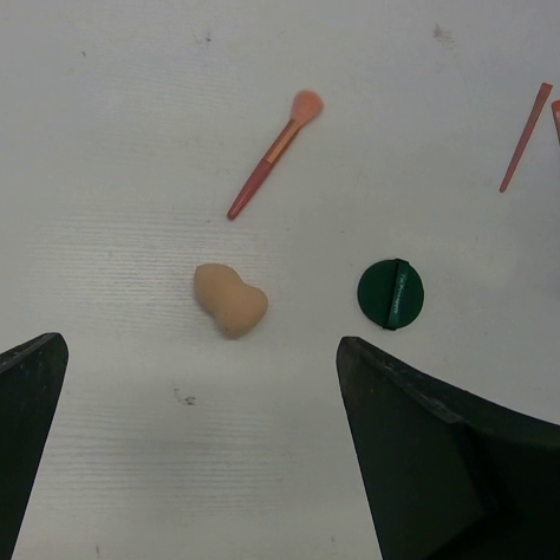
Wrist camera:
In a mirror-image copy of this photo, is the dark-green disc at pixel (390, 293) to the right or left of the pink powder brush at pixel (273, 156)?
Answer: left
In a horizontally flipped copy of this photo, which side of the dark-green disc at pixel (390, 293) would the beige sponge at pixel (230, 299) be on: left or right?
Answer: right
